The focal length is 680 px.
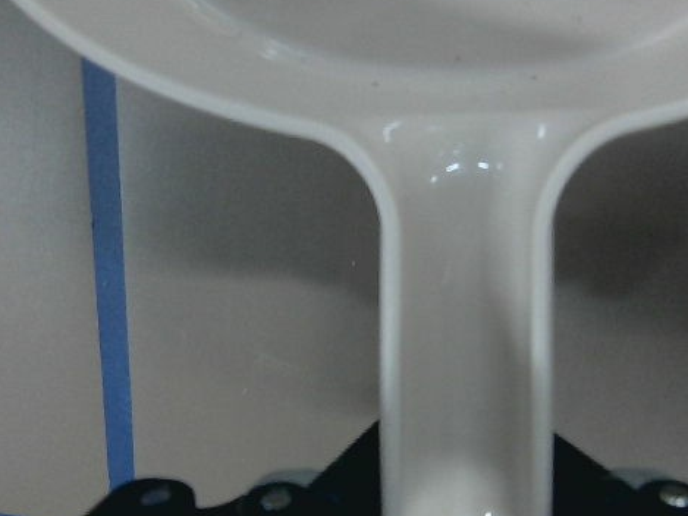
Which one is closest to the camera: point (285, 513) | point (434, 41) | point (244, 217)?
point (285, 513)

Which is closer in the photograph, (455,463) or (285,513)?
(285,513)

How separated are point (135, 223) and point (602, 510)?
16.2cm

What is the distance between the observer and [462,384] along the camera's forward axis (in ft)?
0.467

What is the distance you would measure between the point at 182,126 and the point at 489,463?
0.433ft

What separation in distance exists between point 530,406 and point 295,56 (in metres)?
0.104

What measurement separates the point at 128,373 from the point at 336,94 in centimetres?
12.0

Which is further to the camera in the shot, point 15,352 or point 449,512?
point 15,352

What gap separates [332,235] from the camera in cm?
20.5

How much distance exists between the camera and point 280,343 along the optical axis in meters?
0.215

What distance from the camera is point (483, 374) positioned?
141 mm

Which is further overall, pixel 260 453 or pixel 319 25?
pixel 260 453

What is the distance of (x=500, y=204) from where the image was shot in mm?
144

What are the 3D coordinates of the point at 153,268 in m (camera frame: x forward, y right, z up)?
(0.218, -0.059, -0.004)

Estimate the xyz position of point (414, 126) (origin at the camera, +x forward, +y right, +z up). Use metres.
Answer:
(0.149, 0.015, 0.029)

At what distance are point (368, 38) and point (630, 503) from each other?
0.125 metres

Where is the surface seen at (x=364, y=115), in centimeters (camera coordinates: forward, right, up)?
(15.4, 0.5, 3.2)

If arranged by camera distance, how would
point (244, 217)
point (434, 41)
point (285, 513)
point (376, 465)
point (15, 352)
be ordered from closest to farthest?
point (285, 513), point (376, 465), point (434, 41), point (244, 217), point (15, 352)

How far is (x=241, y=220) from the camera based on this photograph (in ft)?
0.687

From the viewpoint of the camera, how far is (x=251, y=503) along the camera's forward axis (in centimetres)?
10.1

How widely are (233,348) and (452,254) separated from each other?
97 mm

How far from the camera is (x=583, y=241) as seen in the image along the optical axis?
0.623 ft

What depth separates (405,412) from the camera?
14.1cm
